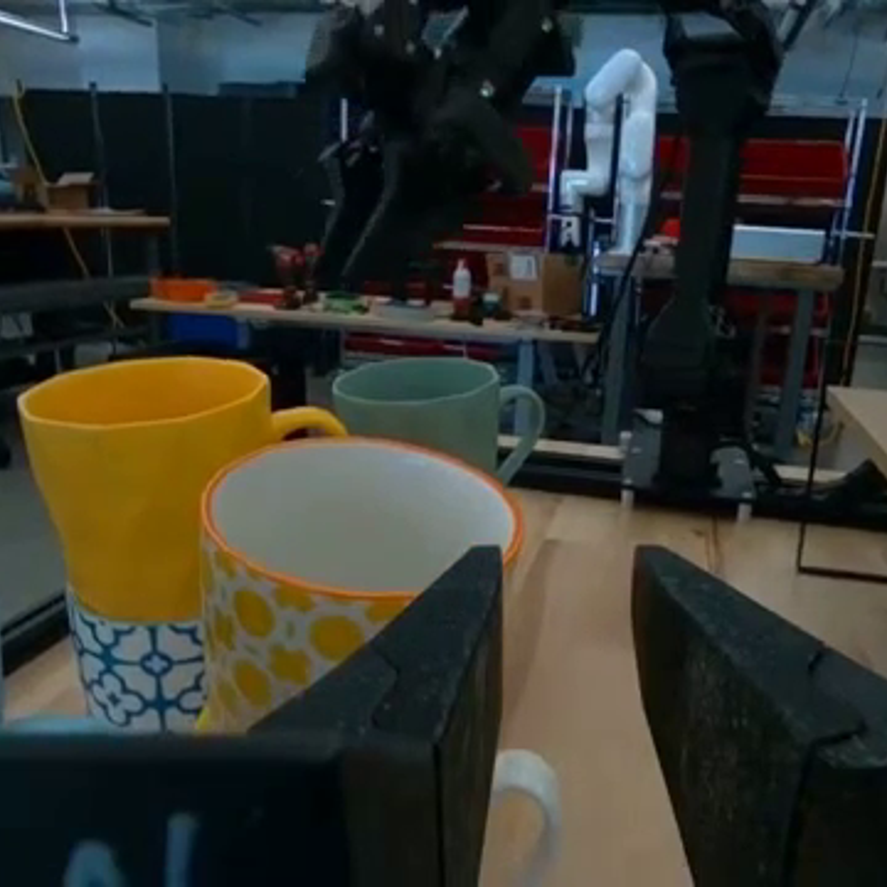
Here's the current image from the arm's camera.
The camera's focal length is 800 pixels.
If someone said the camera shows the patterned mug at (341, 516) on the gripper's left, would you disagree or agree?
agree
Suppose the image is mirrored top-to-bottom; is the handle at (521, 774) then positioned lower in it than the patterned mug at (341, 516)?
no
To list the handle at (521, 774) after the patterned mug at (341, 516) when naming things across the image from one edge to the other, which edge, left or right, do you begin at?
left
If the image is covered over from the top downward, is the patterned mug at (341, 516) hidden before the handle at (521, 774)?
yes
